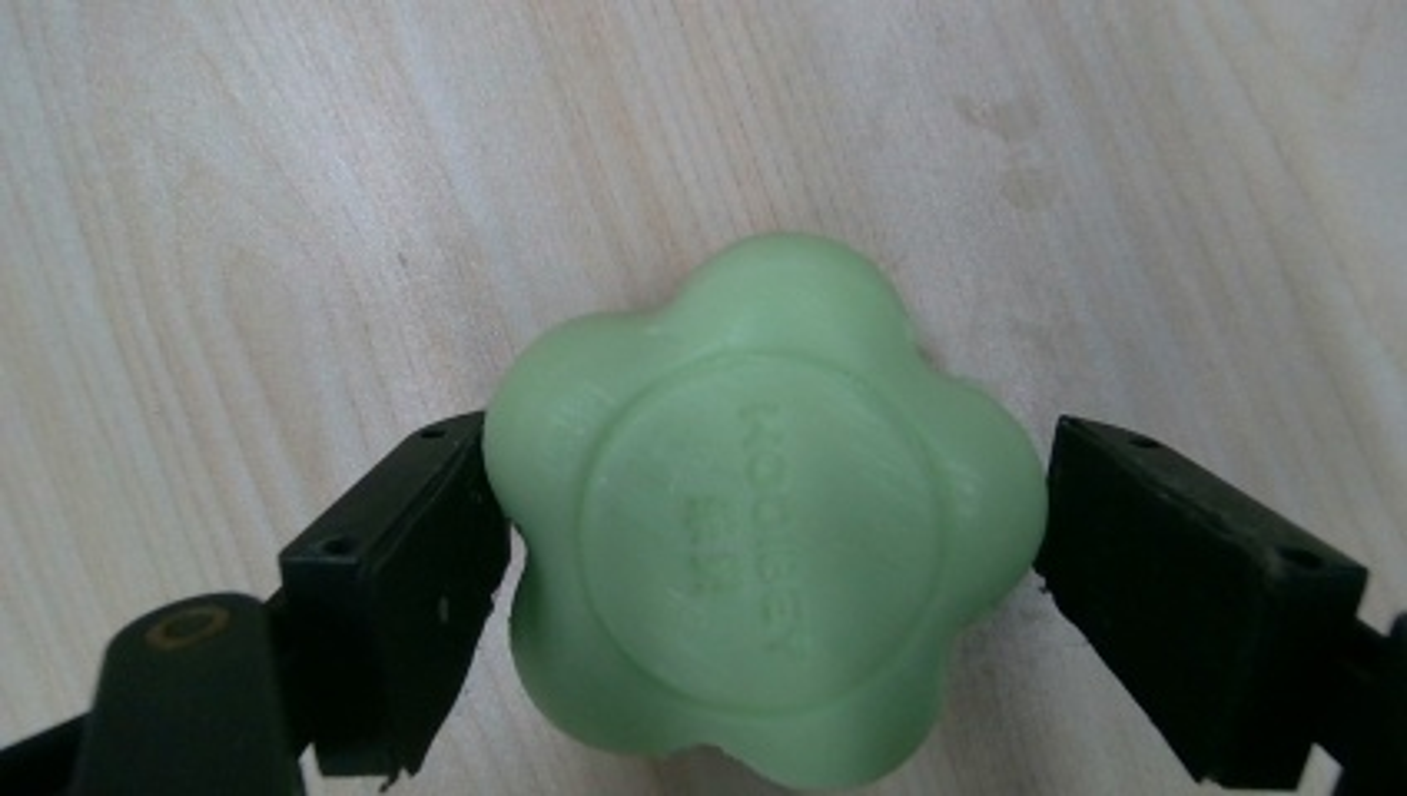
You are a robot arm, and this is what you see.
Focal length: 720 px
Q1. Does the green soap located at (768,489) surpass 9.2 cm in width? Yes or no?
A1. No

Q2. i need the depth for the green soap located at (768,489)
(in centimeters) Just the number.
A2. 7.5

